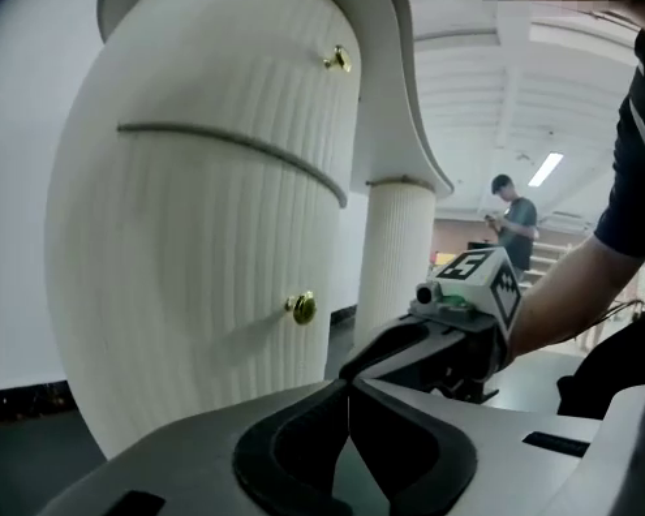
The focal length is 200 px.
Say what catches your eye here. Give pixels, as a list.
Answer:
- dark strip (0, 401)

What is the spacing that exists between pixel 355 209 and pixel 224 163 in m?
1.18

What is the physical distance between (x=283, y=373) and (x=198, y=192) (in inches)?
6.19

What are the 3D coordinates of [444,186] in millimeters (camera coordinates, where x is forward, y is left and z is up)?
(686, -476, 296)

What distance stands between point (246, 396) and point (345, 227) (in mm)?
1116

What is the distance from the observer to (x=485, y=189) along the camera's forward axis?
12.412ft

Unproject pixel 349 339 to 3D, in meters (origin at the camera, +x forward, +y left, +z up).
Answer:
(0.964, -0.140, -0.427)

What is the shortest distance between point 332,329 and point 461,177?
4.56 metres

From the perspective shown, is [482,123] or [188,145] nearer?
[188,145]

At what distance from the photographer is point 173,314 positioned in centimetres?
10.4

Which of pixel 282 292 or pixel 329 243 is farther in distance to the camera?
pixel 329 243

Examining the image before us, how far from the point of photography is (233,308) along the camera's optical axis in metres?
0.13

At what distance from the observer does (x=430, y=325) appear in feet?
0.53

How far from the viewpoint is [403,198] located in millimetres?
705

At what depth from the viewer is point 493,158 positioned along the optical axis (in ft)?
8.77

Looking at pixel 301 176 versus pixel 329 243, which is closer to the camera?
pixel 301 176

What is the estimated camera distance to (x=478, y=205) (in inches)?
184.47

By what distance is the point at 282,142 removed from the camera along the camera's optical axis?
0.13m
